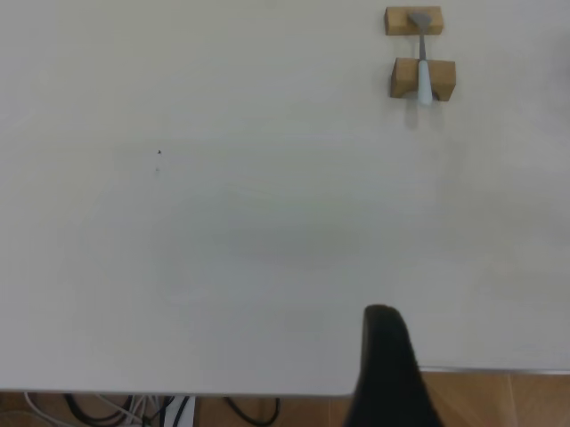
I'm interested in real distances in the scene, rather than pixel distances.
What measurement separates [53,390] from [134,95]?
0.300 meters

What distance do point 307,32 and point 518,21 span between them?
0.776 feet

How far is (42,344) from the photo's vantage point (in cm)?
45.9

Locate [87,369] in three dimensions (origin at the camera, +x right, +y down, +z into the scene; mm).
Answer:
(-166, 123, 450)

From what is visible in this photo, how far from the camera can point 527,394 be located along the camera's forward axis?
139.3 centimetres

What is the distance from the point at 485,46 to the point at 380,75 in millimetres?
123

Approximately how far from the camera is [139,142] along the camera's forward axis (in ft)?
1.799

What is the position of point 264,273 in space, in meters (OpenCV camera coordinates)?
(-0.024, 0.048, 0.485)

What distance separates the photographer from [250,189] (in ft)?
1.717

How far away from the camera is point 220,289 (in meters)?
0.479

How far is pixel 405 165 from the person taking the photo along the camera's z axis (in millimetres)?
534

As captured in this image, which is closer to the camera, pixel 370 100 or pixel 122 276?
pixel 122 276

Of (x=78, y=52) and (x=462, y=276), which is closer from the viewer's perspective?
(x=462, y=276)

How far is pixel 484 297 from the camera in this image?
0.475m

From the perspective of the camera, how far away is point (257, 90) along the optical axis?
577 mm

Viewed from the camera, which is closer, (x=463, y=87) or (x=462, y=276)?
(x=462, y=276)

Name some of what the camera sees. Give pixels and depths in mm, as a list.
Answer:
- spoon (424, 63): 552 mm

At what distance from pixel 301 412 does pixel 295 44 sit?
3.282 feet
